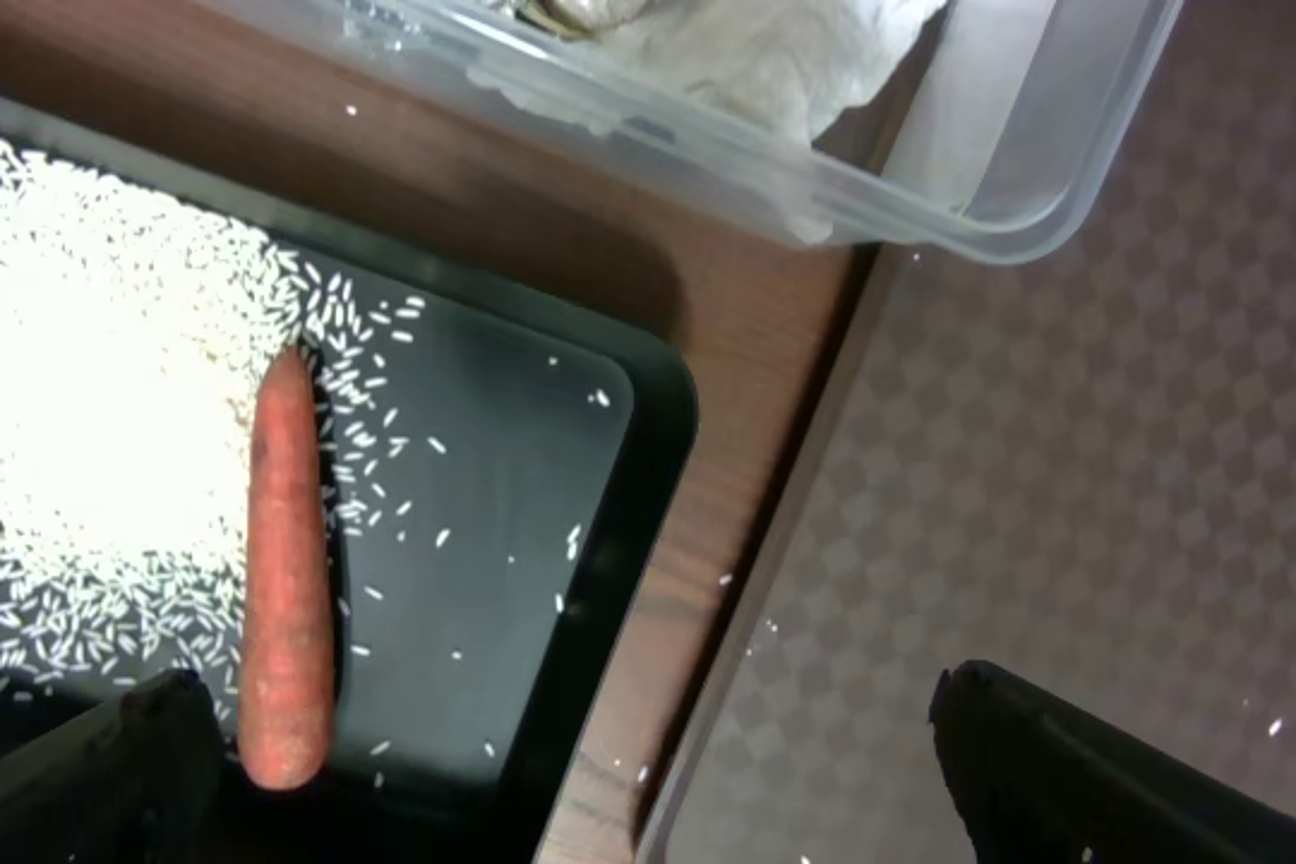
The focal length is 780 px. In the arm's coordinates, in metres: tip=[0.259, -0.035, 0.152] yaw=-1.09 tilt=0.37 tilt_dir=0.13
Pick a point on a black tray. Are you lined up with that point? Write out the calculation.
Black tray: at (555, 459)
Spot straight below the gripper: (500, 484)
Error right in the image ~ 0.017 m
Error up in the image ~ 0.008 m
Image right, in the arm's axes = (cos(yaw), sin(yaw)) = (cos(-1.09), sin(-1.09)) = (0.462, -0.887)
Image up, in the arm's axes = (-sin(yaw), cos(yaw)) = (0.887, 0.462)
Move = error right * image right + error up * image up = 0.017 * (0.462, -0.887) + 0.008 * (0.887, 0.462) = (0.015, -0.011) m
New position = tip + move = (0.259, -0.035) + (0.015, -0.011) = (0.274, -0.046) m
Length of the move = sqrt(0.015**2 + (-0.011)**2) = 0.019 m
Lined up (within 0.02 m)? 0.019 < 0.02, so yes
